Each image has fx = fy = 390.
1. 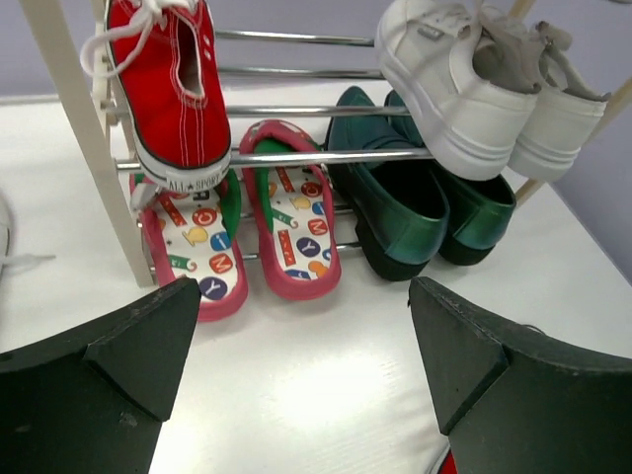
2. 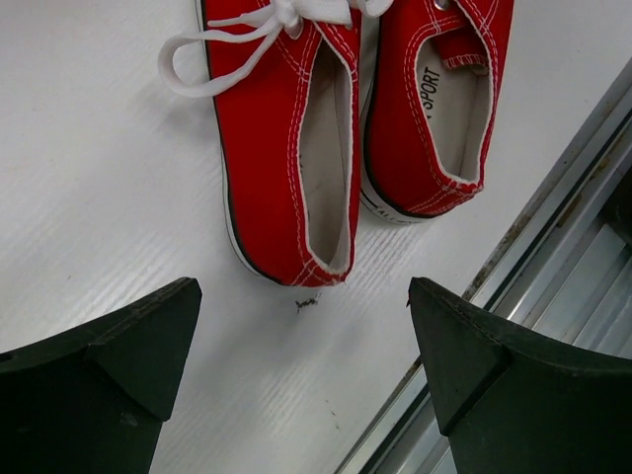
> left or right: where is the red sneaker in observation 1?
Left.
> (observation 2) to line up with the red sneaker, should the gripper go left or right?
Right.
